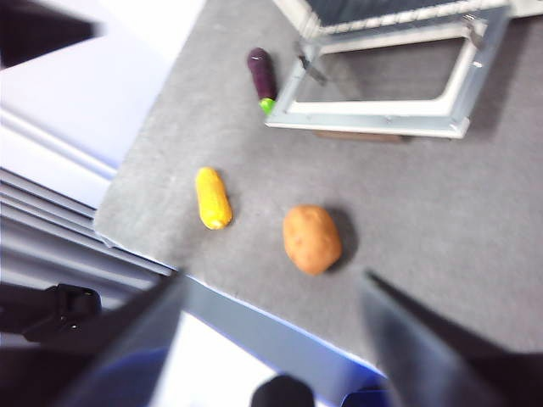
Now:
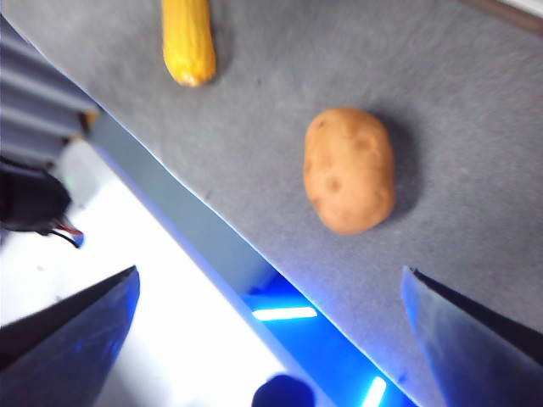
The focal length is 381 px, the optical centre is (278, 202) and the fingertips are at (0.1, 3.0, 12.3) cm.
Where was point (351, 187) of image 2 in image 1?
[307, 239]
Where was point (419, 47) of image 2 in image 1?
[338, 168]
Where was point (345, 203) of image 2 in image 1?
[307, 250]
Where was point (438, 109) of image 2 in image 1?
[354, 195]
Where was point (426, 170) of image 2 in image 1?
[356, 228]
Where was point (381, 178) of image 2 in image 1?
[324, 231]
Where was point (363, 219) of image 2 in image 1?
[320, 256]
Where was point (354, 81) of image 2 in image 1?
[309, 196]
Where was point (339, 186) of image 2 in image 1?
[302, 241]
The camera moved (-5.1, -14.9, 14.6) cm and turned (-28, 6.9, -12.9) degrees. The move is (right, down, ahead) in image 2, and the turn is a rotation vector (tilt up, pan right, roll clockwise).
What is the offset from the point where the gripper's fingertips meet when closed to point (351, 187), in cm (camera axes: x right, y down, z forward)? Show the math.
In image 1: (307, 239)
Lens distortion: small
With the camera's turn undone = (307, 239) rotated by (28, -6.9, 12.9) degrees = (274, 47)
Shift in y = 47 - 187 = -140 px
Pixels from centre = 47 - 202 = -155 px
Depth = (focal length * move down - pixels from centre * move ahead) / shift = (381 * (-14.9) - (-155) * 14.6) / (-140) = (-5676.9 - (-2263)) / (-140) = -3413.9 / (-140) = 24.4 cm
Right of the camera = (x - centre x) * depth / focal length = (351 - 278) * 24.4 / 381 = 4.7 cm
Down from the camera = (y - centre y) * depth / focal length = (187 - 202) * 24.4 / 381 = -1.0 cm
From the fingertips = (right, down, depth) - fingertips = (4.7, -1.0, 24.4) - (0.1, 3.0, 12.3) = (4.6, -4.0, 12.1) cm
Between the fingers? no
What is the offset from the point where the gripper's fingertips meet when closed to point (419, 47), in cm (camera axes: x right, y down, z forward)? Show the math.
In image 1: (338, 168)
Lens distortion: small
With the camera's turn undone = (338, 168) rotated by (28, -6.9, 12.9) degrees = (328, -30)
Shift in x = 328 - 419 = -91 px
Pixels from centre = 328 - 278 = 50 px
Depth = (focal length * move right - pixels from centre * move ahead) / shift = (381 * (-5.1) - 50 * 14.6) / (-91) = (-1943.1 - 730) / (-91) = -2673.1 / (-91) = 29.4 cm
Right of the camera = (x - centre x) * depth / focal length = (419 - 278) * 29.4 / 381 = 10.9 cm
Down from the camera = (y - centre y) * depth / focal length = (47 - 202) * 29.4 / 381 = -12.0 cm
From the fingertips = (right, down, depth) - fingertips = (10.9, -12.0, 29.4) - (0.1, 3.0, 12.3) = (10.8, -15.0, 17.1) cm
Between the fingers? no
